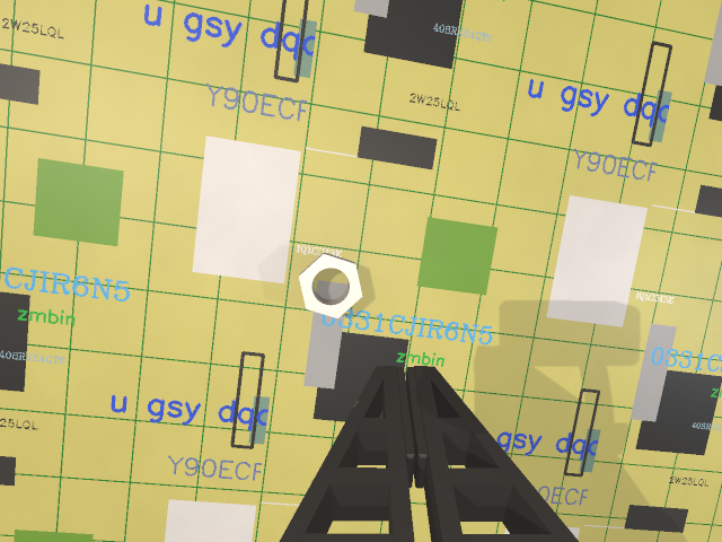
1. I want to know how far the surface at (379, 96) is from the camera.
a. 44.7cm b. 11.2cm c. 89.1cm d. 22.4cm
d.
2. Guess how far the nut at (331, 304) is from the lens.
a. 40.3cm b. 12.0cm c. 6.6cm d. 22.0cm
d.
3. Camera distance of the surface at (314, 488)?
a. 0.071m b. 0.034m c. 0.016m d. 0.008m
a.
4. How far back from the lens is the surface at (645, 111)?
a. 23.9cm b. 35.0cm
a.
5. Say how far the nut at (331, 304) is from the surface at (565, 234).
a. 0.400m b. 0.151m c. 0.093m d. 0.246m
b.
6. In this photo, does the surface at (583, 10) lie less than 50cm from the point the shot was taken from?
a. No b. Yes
b.
